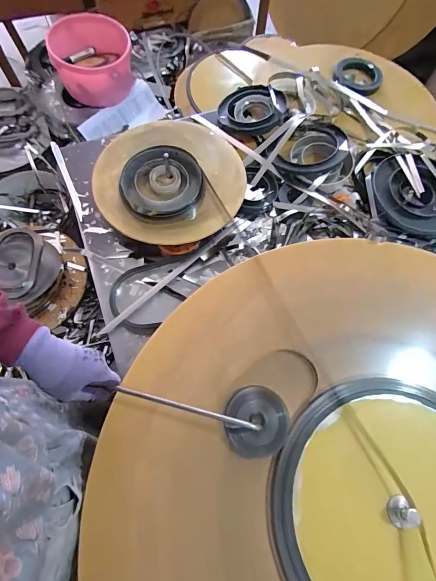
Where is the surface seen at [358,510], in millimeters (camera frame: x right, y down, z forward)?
(191, 299, 441)

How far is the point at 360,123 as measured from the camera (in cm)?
76.8

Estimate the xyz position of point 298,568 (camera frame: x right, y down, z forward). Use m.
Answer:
(0.103, 0.355, 0.415)

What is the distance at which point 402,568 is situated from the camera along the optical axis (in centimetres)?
42.0

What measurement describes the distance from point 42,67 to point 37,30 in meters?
0.72

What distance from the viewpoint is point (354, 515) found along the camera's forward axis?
43.9 cm

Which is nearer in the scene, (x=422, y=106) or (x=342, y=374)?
(x=342, y=374)

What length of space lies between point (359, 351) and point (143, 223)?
43.1 centimetres

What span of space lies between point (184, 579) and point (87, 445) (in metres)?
0.24

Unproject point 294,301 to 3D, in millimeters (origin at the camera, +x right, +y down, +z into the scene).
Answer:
(124, 18, 528)

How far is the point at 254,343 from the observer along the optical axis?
512mm

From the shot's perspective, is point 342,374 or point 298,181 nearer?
point 342,374

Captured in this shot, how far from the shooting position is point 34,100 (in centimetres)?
111.4

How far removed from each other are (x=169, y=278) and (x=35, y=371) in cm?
28.0

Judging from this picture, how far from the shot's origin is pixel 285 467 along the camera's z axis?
17.69 inches

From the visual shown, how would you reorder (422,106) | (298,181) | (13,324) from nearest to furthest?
(13,324)
(298,181)
(422,106)

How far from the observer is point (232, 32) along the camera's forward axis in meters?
1.14

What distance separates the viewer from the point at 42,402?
0.52 metres

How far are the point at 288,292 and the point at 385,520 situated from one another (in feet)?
1.11

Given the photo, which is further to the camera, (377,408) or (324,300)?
(324,300)

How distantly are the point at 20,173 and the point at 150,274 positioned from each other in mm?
804

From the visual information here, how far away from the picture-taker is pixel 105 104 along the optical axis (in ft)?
3.11

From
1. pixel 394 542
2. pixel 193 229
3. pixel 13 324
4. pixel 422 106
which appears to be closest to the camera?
pixel 13 324
